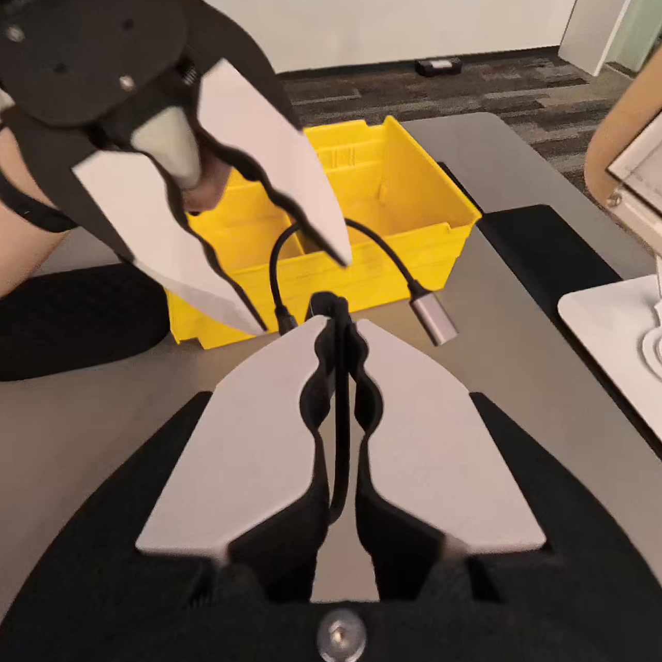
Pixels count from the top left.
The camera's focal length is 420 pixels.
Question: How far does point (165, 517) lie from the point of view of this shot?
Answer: ~6.9 cm

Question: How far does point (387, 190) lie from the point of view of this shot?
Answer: ~54.5 cm

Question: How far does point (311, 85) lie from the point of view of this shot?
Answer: ~261.4 cm

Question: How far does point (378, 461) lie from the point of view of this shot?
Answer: ~7.7 cm

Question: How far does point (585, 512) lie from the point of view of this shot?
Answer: ~6.6 cm

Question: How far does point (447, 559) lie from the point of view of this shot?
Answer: ~6.2 cm

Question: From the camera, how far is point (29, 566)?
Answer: ~29.7 cm

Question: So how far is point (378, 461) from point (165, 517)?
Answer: ~3.8 cm

